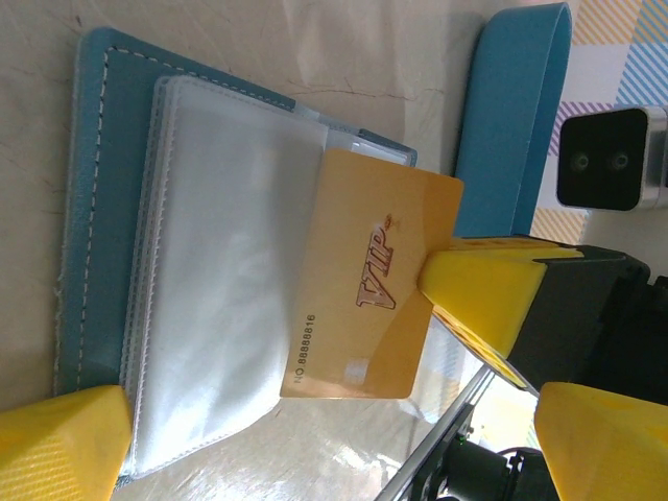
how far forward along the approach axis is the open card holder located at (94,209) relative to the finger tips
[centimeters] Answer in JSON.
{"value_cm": 0.6}
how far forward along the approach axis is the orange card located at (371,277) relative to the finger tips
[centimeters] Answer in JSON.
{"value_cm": 5.6}
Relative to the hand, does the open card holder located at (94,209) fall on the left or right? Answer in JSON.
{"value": "left"}
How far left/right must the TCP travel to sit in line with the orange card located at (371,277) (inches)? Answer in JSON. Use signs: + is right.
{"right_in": 0.6}
